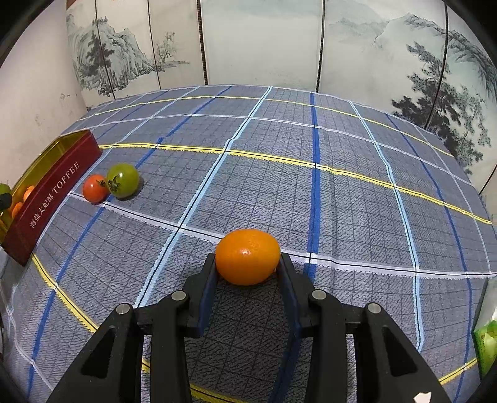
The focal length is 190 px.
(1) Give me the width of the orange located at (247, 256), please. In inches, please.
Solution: 1.4 inches
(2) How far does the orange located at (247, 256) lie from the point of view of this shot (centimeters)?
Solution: 9.9 centimeters
